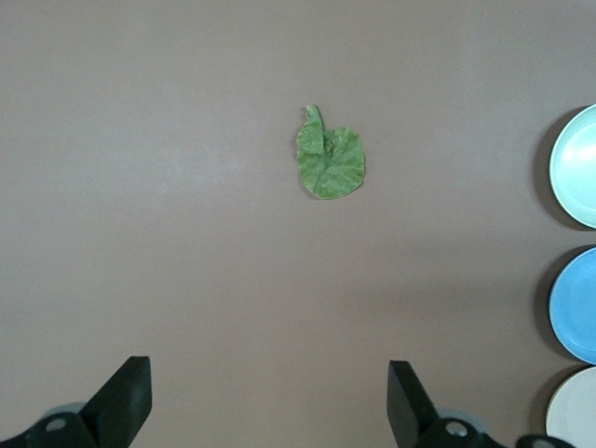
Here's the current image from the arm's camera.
How far from the spot at (143, 41) is the green lettuce at pixel (330, 158) (mm)? Just the number.
Answer:
351
Give me the range from the camera to the green lettuce at pixel (330, 158). I need it in mm. Just the number.
Answer:
641
please estimate depth for the spot at (451, 3)
I need it in mm. Just the number.
Answer:
625
depth from camera for the spot at (458, 274)
I need it in mm. Just the number.
Answer:
657
If I'm looking through this camera, how far away is the spot at (174, 80) (mm)? Just the number.
Answer:
641
